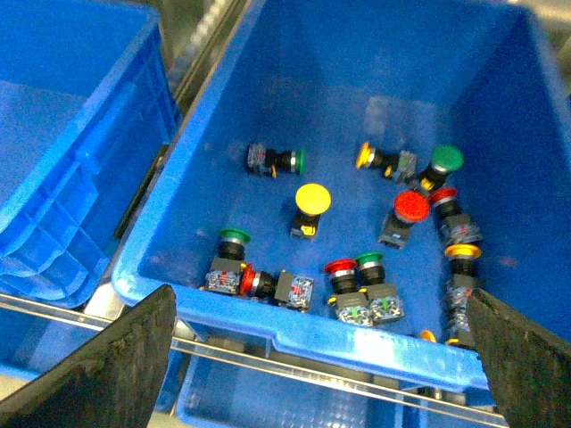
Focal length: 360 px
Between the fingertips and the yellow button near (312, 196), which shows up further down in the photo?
the fingertips
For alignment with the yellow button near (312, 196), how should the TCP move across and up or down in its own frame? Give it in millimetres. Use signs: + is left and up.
(-23, -111)
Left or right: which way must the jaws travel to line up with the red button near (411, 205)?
right
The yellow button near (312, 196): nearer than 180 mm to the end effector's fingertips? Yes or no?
no
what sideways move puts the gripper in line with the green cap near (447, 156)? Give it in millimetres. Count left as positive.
-193
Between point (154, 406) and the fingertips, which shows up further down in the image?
point (154, 406)
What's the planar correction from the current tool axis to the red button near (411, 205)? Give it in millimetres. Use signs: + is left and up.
(-133, -116)
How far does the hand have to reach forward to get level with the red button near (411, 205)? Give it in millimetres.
272
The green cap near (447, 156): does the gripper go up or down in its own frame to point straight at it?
down
